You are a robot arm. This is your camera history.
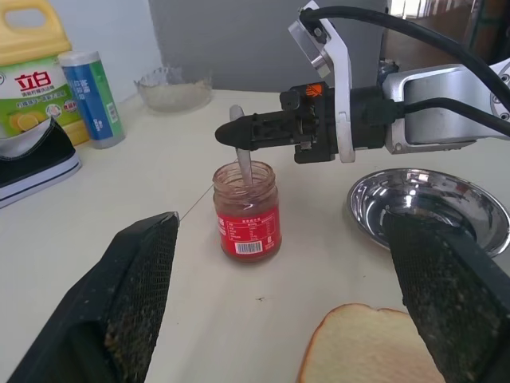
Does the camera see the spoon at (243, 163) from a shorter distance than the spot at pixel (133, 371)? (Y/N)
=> N
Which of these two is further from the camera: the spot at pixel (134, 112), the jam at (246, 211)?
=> the spot at pixel (134, 112)
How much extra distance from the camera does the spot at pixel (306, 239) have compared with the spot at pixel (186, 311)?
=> 5.4 cm
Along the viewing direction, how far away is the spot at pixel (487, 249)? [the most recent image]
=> 25.6 cm
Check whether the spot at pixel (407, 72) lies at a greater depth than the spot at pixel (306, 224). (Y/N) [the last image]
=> N
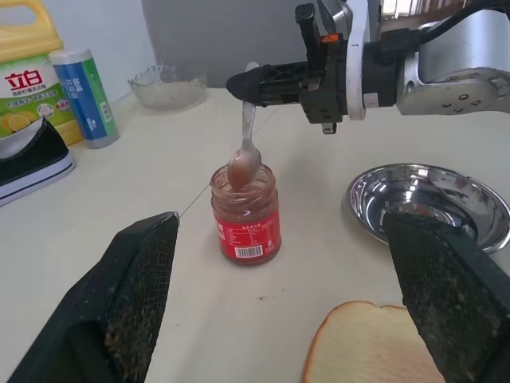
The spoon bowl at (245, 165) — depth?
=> 24.6 cm
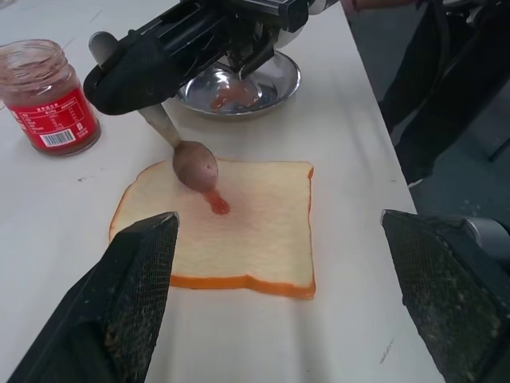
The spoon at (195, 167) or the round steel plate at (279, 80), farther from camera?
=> the round steel plate
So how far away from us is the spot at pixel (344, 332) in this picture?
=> 17.5 cm
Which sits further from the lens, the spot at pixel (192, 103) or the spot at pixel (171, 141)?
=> the spot at pixel (192, 103)
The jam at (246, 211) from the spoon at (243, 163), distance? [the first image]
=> 4.1 cm
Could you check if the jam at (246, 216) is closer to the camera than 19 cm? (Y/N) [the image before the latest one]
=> N
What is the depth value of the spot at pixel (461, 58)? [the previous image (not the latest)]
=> 18.9 cm
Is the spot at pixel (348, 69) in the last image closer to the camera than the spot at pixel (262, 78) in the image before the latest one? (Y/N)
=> N
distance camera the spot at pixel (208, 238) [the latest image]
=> 20.6 cm
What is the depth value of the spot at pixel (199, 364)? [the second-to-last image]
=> 21.5 cm
